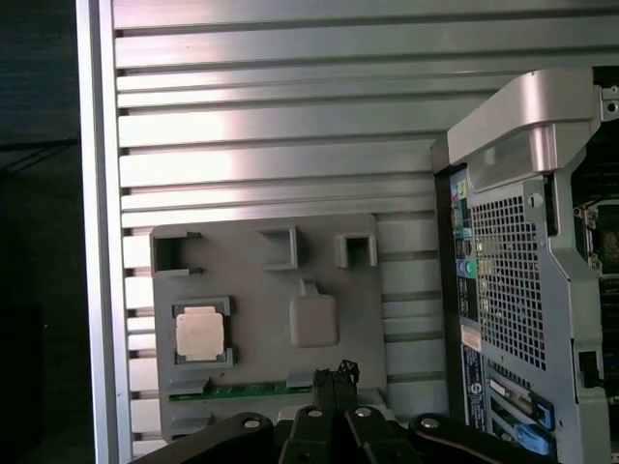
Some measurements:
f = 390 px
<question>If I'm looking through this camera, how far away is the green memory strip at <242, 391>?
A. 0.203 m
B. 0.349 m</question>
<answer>B</answer>
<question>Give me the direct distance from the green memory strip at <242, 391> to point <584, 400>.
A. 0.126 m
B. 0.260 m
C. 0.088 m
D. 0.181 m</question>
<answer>B</answer>
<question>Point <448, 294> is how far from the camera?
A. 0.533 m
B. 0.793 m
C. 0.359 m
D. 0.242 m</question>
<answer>C</answer>
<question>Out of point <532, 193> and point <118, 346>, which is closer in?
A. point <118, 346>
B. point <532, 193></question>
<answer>B</answer>
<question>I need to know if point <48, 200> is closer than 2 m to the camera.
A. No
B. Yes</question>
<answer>B</answer>
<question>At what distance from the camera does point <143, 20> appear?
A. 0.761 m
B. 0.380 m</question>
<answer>B</answer>
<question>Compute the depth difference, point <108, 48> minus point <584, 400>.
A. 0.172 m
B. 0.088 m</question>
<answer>A</answer>
